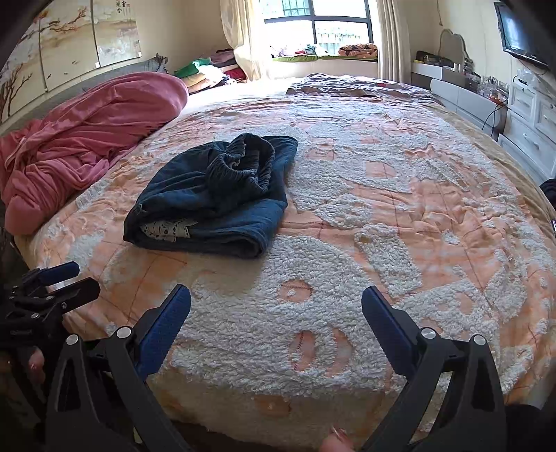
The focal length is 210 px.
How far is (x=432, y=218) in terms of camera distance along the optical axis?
0.193 meters

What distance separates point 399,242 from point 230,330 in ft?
0.543

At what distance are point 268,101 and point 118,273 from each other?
29.50 inches

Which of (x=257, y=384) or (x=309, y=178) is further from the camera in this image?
(x=309, y=178)

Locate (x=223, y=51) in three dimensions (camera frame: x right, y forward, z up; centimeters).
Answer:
(-69.7, 201.5, 232.7)

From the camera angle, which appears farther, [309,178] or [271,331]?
[309,178]

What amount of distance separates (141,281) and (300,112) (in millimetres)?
569

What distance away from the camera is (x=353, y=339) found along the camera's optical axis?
0.395 feet

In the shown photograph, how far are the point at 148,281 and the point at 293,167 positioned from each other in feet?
0.790

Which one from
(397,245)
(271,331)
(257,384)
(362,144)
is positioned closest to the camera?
(257,384)

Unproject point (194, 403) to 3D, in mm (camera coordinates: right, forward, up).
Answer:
(-58, 105, -125)

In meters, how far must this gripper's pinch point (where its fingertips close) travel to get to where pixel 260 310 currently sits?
0.033

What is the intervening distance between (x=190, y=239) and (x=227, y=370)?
0.419ft

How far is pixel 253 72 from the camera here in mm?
2085

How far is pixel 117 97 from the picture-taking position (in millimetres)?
543

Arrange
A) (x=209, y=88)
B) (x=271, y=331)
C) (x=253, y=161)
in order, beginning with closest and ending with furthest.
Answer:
(x=271, y=331), (x=253, y=161), (x=209, y=88)

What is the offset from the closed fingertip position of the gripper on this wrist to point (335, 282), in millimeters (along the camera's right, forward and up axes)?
(45, 29, -6)

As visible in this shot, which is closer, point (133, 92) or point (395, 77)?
point (133, 92)

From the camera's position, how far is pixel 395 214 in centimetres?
20.5

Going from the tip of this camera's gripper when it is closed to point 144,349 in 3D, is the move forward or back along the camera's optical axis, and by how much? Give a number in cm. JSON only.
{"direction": "back", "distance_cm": 7.1}

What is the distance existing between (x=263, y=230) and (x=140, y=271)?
14.1cm

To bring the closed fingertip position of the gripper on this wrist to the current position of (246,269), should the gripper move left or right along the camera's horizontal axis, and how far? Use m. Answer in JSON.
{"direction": "left", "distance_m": 0.027}

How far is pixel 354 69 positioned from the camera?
2061 mm

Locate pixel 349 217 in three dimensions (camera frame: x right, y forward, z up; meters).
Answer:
(0.074, 0.206, 0.011)

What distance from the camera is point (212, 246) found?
7.64 inches

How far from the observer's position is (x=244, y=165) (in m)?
0.242

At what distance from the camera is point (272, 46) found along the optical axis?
2154 mm
